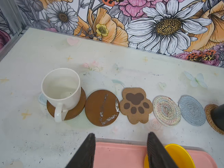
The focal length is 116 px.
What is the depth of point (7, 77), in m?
0.36
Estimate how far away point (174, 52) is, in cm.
60.4
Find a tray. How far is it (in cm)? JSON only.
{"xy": [117, 160], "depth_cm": 30.1}
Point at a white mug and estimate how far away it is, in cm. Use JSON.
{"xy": [61, 85], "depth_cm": 31.9}
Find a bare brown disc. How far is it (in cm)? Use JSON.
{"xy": [98, 106], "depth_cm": 35.9}
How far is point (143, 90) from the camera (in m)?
0.43
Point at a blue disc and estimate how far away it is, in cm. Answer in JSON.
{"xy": [192, 110], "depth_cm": 43.0}
